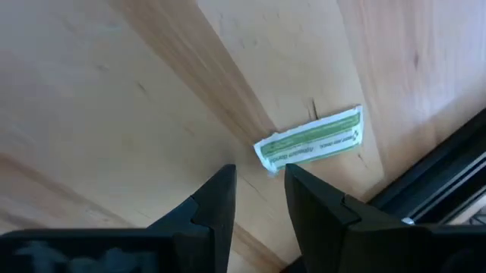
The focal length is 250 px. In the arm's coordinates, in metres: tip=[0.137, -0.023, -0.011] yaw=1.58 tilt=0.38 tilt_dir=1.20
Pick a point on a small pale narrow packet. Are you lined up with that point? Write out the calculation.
Small pale narrow packet: pixel (329, 136)
Where the gripper would land: (261, 170)
Offset right in the picture ≈ 0.035 m
Offset up in the picture ≈ 0.012 m
Picture right, in the arm's axes = (cos(yaw), sin(yaw)) = (cos(1.58), sin(1.58)) = (-0.009, 1.000)
Picture up, in the arm's axes = (-sin(yaw), cos(yaw)) = (-1.000, -0.009)
Move = offset right × picture right + offset up × picture up = 0.035 × (-0.009, 1.000) + 0.012 × (-1.000, -0.009) = (-0.012, 0.035) m
Target = tip + move = (0.137, -0.023) + (-0.012, 0.035) = (0.125, 0.012) m
Length of the move = √((-0.012)² + 0.035²) = 0.037 m
Lined up (within 0.02 m)? 0.037 ≥ 0.02, so no
